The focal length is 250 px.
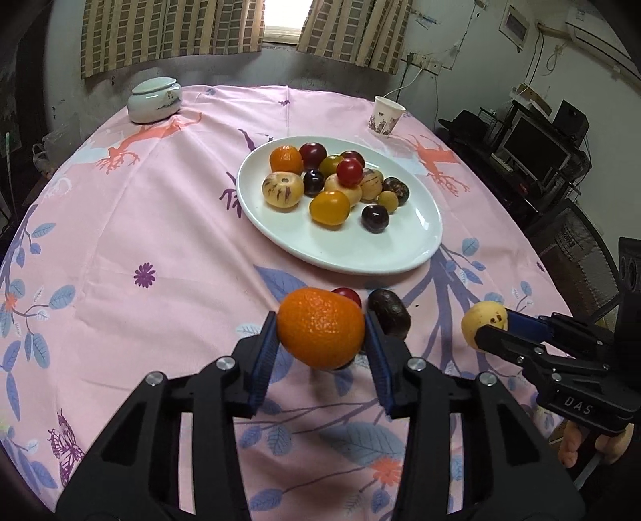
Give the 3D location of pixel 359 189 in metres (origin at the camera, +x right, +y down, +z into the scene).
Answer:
(0.046, -0.076, 0.282)

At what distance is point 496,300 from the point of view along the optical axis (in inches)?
10.21

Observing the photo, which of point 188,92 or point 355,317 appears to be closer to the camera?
point 355,317

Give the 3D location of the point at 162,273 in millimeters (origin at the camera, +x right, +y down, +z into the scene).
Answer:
(-147, 18, 195)

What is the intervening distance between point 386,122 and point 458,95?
3.662 ft

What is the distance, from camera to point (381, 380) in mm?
80

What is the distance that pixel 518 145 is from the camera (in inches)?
40.54

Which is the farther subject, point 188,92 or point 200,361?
point 188,92

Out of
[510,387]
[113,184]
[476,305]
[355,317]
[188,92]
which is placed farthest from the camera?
[188,92]

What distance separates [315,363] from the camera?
102 millimetres

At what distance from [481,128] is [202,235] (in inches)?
55.12

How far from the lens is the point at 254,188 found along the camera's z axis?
0.272 m

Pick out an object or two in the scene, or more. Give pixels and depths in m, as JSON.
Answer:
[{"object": "white plate", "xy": [392, 252], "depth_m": 0.267}, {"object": "paper cup", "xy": [385, 116], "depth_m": 0.453}, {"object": "orange mandarin", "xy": [320, 332], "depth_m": 0.099}, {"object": "white lidded jar", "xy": [154, 100], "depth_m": 0.349}]

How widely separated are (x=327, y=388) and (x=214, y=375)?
0.122 metres

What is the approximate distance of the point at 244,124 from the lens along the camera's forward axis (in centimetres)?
41.2

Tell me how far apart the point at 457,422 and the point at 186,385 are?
20.8 cm

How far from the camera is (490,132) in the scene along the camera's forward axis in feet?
3.625

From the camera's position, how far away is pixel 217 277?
20.8cm
